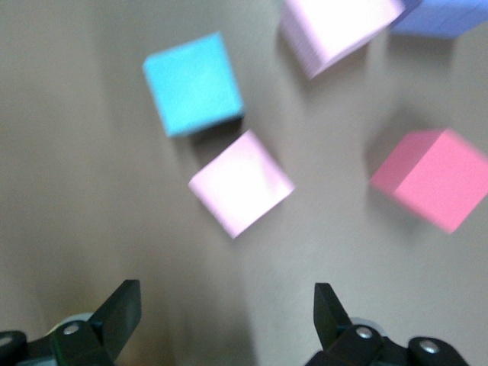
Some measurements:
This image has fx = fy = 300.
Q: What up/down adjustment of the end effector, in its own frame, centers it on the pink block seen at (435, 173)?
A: You'd move 0.066 m up.
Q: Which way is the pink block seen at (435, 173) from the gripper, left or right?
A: Right, as far as I can tell.
